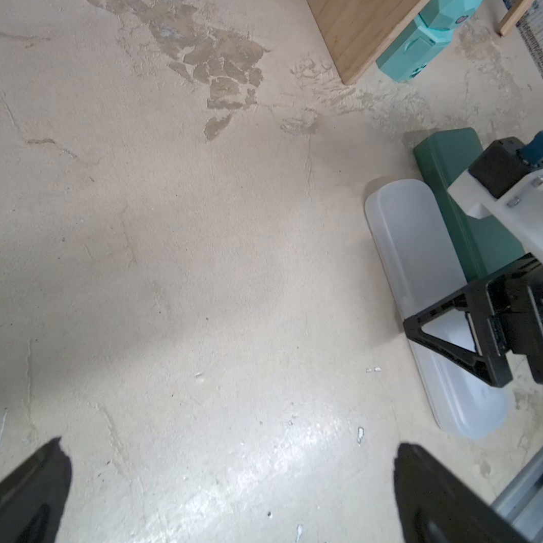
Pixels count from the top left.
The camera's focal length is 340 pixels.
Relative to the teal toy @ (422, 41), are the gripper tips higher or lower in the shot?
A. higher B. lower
B
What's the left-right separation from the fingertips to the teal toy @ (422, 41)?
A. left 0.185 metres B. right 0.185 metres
B
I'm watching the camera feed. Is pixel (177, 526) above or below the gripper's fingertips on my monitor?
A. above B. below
B
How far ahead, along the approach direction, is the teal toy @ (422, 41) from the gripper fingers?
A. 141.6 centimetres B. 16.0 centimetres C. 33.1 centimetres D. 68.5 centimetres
C
